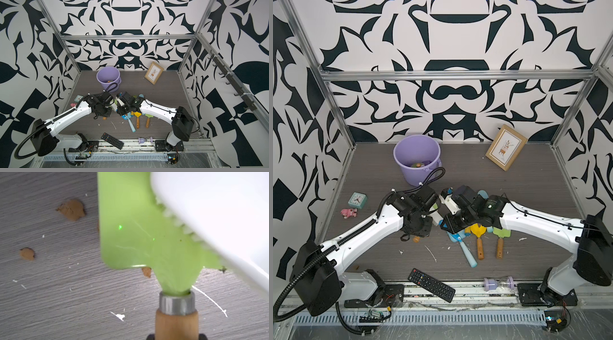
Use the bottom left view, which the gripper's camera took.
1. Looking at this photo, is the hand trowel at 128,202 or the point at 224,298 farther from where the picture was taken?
point at 224,298
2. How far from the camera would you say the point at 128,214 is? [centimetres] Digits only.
8
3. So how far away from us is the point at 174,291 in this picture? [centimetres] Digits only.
8
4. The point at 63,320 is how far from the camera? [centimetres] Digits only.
24
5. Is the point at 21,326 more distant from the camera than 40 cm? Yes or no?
no
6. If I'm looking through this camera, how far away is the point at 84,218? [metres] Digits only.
0.19
